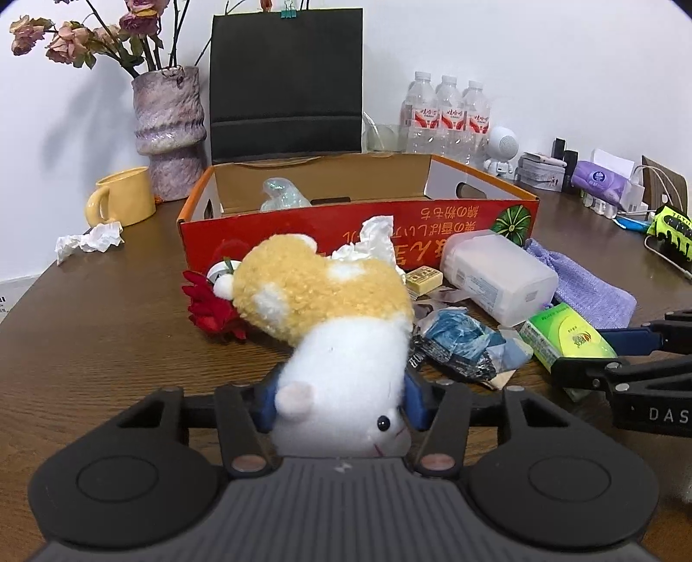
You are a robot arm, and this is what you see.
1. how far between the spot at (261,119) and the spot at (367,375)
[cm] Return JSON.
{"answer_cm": 48.7}
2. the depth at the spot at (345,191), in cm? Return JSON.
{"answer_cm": 45.1}
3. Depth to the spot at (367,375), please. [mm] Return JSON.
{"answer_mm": 120}
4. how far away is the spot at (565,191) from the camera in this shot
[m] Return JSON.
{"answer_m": 0.662}
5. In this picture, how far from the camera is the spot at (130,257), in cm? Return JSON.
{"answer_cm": 32.0}
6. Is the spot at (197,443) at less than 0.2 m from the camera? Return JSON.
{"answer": true}
